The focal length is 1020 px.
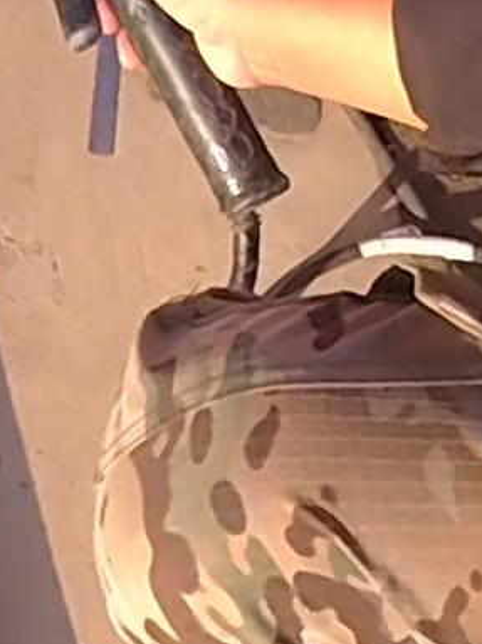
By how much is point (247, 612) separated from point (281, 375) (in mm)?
75

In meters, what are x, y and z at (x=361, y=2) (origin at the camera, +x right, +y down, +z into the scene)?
(0.051, -0.134, 0.422)

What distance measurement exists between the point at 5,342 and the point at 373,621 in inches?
15.94

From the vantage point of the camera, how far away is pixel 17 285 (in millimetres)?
690

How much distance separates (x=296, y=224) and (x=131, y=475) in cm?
42.7

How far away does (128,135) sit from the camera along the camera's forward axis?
72.0cm

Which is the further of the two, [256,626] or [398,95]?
[398,95]

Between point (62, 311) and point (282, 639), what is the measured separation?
0.400m

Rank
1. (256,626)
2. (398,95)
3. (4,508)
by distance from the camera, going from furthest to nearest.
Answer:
(4,508) → (398,95) → (256,626)

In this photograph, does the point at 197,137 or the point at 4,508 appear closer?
the point at 197,137

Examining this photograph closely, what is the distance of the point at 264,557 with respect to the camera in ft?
1.072

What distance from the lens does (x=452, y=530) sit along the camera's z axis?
336 millimetres

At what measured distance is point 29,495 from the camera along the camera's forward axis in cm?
65.8

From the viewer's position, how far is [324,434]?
1.096ft

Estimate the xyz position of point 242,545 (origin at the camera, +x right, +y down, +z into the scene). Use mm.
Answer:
(0, 69, 326)

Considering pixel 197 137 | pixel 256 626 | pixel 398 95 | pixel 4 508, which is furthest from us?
pixel 4 508

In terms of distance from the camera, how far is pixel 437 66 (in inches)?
16.22

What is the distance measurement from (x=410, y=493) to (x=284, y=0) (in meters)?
0.216

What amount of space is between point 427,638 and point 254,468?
77mm

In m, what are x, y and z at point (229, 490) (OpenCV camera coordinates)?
(-0.004, 0.053, 0.327)

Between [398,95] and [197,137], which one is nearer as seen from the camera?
[398,95]

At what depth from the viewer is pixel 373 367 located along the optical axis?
1.154 ft

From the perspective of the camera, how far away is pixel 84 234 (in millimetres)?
709
